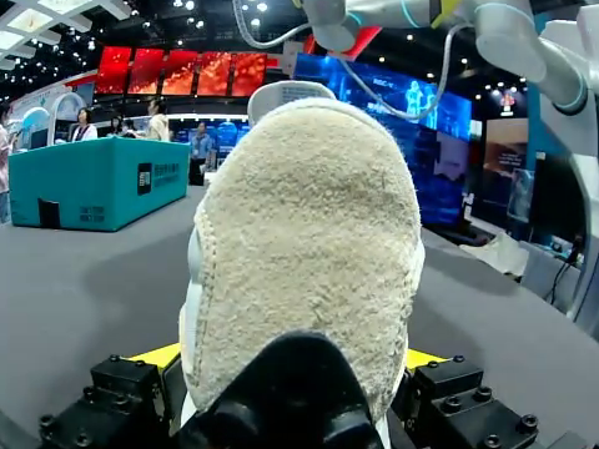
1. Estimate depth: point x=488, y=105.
422.6 cm
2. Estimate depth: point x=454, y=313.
20.4 cm
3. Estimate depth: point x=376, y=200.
6.7 cm
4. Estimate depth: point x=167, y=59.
484.5 cm
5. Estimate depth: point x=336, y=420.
4.7 cm
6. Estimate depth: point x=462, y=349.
15.1 cm
